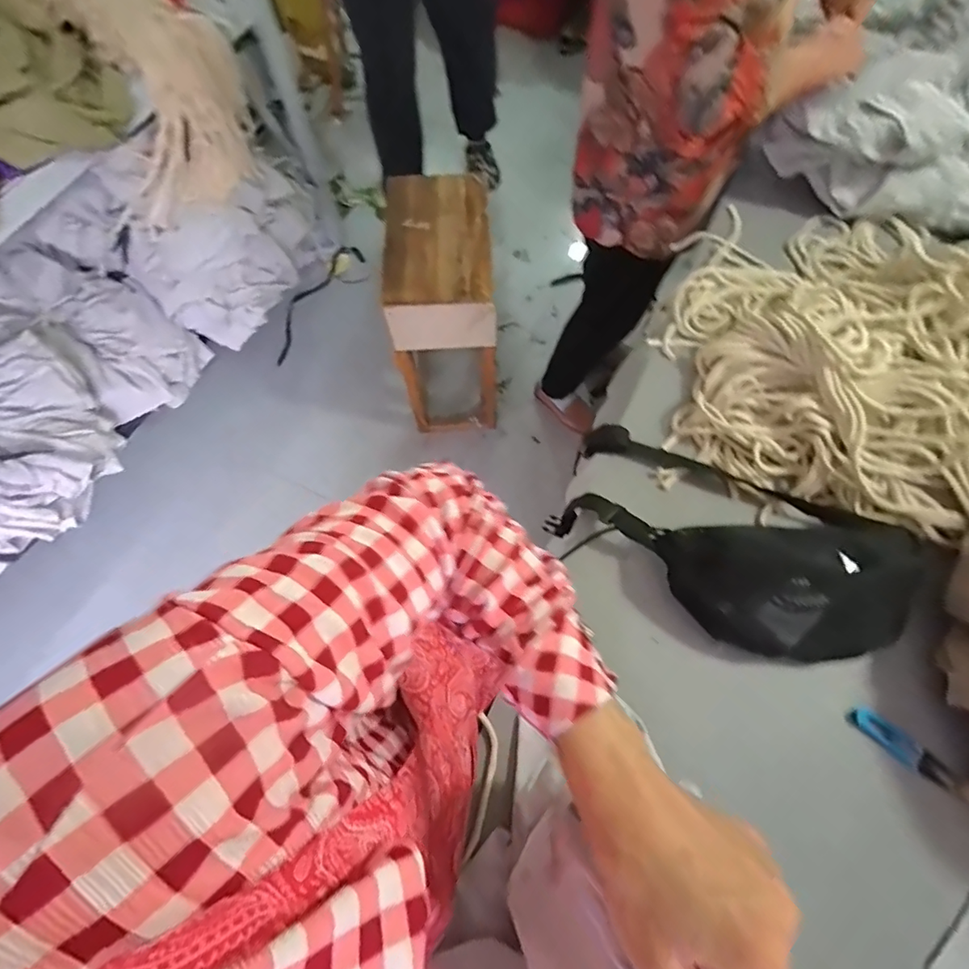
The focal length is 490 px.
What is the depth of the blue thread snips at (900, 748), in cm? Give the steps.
Edge pixels: (853, 709), (968, 800)
Physical span ~ 14.8 cm
Span in the image = sqrt((968 - 853)**2 + (800 - 709)**2) = 147 px
Distance from the camera = focal length * physical span / span in the image = 490 * 14.8 / 147 = 49.3 cm
